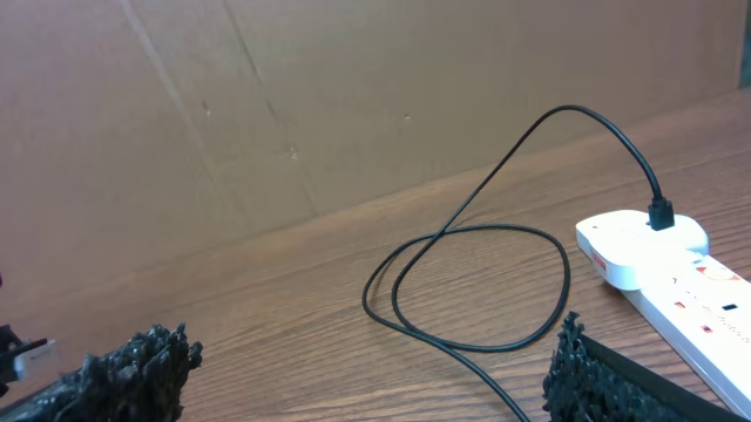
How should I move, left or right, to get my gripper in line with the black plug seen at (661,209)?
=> right
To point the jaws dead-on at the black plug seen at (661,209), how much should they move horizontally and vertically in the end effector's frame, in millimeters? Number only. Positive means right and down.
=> 204, 40
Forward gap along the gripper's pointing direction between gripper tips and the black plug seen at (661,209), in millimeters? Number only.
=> 174
